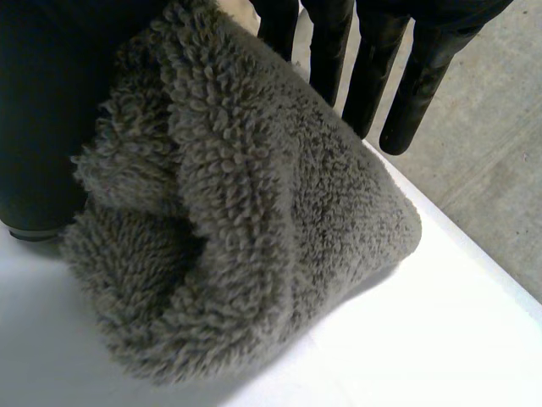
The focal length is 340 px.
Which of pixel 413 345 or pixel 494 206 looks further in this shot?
pixel 494 206

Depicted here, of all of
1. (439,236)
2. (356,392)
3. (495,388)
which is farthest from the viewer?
(439,236)

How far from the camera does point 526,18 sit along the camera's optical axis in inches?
21.26

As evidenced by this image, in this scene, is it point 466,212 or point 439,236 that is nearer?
point 439,236

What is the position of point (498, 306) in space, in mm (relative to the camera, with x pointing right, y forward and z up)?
(226, 324, -104)

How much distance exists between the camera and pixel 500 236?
54.4 centimetres

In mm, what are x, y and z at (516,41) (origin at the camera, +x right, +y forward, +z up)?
(410, 547, 262)

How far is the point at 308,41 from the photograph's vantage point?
0.823 metres

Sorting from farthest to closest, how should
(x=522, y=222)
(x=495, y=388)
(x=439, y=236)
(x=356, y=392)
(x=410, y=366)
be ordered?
(x=522, y=222) > (x=439, y=236) > (x=495, y=388) > (x=410, y=366) > (x=356, y=392)

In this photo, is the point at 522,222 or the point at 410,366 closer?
the point at 410,366

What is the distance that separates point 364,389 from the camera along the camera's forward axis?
12.9cm

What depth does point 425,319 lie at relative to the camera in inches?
8.08

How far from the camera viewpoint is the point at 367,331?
0.160 meters

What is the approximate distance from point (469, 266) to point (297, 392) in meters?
0.348

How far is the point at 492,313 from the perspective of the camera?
29.5cm

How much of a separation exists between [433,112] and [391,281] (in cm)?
51.5

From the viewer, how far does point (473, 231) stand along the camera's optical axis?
0.569 meters

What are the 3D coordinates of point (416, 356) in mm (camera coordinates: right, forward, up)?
(75, 168, -79)

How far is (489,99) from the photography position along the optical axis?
22.29 inches

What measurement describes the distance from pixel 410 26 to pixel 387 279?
0.626 meters

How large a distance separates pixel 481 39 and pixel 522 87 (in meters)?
0.114

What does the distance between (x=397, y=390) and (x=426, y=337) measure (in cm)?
6.0

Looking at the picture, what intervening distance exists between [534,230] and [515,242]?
3.2 centimetres
